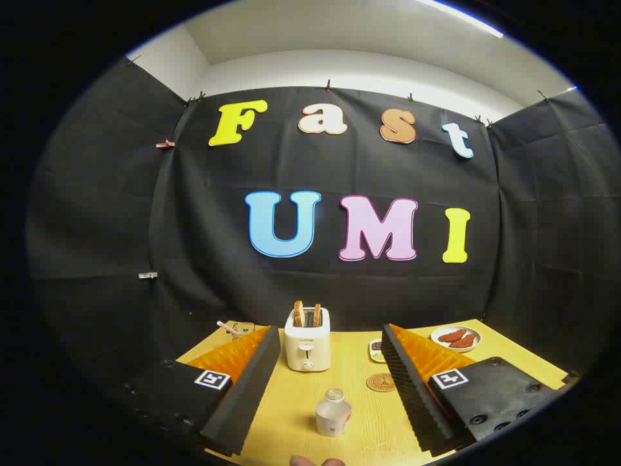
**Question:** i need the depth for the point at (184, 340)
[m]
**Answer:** 0.797 m

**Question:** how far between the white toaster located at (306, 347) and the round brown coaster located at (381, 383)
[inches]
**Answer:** 8.9 in

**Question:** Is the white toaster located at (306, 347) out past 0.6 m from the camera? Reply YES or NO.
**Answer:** NO

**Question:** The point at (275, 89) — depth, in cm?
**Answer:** 89.8 cm

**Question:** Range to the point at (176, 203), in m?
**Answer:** 0.840 m

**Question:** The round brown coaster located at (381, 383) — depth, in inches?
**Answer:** 15.0 in

